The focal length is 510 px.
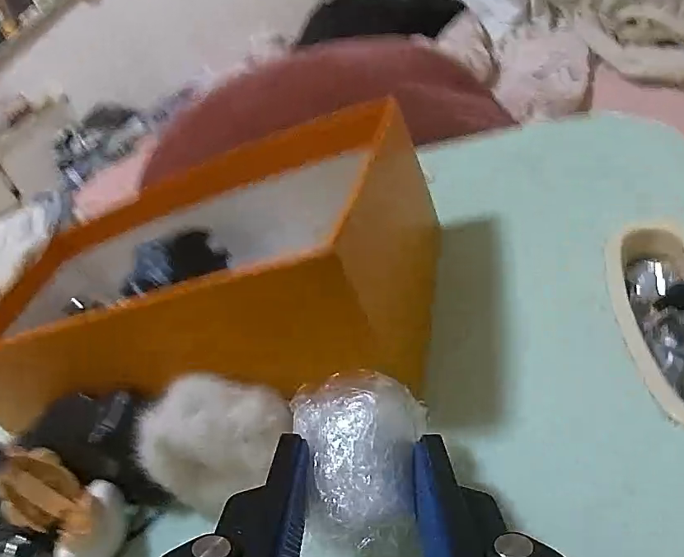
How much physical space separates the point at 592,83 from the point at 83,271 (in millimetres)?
680

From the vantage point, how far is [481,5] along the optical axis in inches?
33.38

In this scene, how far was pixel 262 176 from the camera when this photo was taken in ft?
0.825

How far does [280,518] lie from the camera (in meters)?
0.080

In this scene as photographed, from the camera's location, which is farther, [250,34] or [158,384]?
[250,34]

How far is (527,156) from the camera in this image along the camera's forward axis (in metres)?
0.268

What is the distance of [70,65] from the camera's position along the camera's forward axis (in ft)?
4.707

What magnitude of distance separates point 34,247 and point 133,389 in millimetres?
912

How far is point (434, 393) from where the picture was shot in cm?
16.1

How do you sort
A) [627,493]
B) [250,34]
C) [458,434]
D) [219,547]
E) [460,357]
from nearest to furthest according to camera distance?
[219,547]
[627,493]
[458,434]
[460,357]
[250,34]

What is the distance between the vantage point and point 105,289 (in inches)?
11.23

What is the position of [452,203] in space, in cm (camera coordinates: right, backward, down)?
(5.6, -25.5, -3.9)

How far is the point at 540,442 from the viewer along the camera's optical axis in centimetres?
12.9

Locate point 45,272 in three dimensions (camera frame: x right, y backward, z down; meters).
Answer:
(-0.192, -0.291, -0.008)

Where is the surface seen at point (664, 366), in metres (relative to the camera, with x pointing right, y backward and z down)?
(0.098, -0.130, 0.025)

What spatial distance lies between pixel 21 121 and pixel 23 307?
60.25 inches

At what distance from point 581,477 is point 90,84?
1.786 meters

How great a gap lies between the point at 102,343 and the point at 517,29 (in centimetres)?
88.3

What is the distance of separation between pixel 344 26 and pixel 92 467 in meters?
0.988

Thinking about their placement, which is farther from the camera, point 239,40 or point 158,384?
point 239,40

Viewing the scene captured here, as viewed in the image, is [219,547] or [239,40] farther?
[239,40]

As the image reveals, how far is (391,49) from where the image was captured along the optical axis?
0.398 meters

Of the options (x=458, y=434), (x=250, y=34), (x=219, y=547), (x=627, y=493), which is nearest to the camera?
(x=219, y=547)
